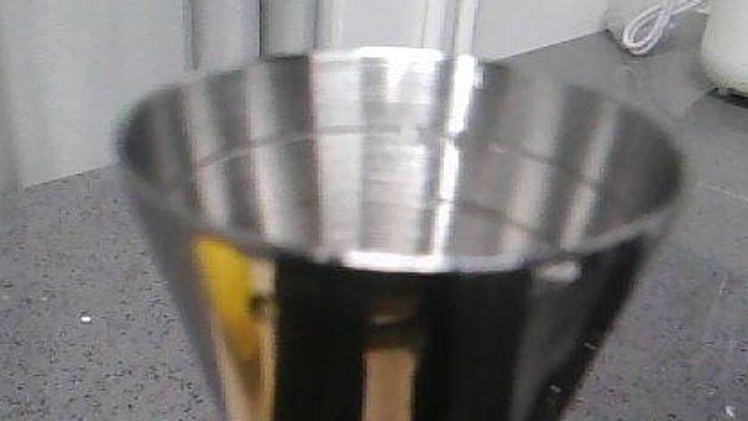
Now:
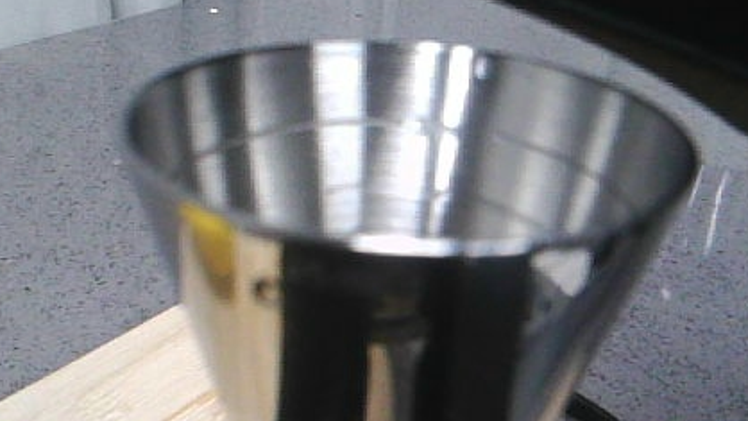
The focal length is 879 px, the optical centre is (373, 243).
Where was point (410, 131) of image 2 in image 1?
moved
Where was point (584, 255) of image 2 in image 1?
moved
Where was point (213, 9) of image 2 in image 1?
hidden
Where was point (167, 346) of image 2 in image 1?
out of view
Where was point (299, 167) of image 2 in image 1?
moved
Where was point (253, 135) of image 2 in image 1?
moved
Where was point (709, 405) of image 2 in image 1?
out of view
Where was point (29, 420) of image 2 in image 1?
out of view
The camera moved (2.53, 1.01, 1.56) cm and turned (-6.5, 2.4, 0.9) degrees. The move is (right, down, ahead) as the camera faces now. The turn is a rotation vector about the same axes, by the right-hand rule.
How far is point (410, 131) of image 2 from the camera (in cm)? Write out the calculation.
Same point in image 1: it moved, so can't triangulate
Estimated depth: about 12.0 cm
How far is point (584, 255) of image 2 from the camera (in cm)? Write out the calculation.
Same point in image 1: it moved, so can't triangulate
Estimated depth: about 6.9 cm
